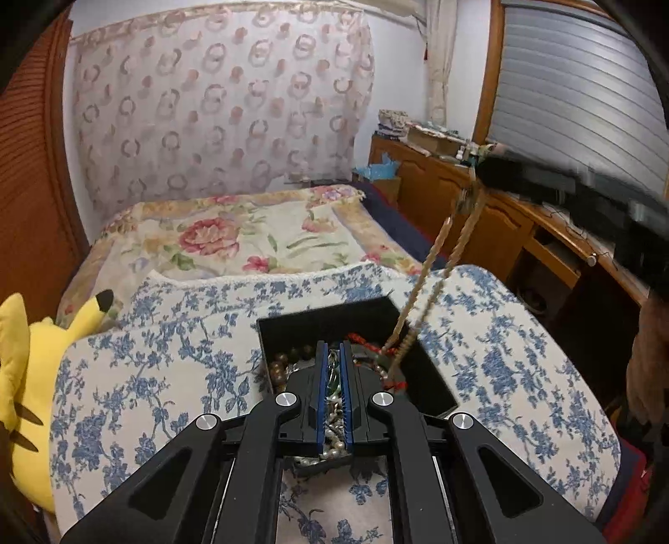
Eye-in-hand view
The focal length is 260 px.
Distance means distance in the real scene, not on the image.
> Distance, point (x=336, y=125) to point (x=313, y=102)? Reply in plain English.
roughly 27.2 cm
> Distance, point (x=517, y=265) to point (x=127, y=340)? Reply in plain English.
roughly 152.6 cm
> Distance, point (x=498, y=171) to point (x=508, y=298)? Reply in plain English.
roughly 36.4 cm
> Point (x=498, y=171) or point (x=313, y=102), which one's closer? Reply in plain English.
Point (x=498, y=171) sits closer.
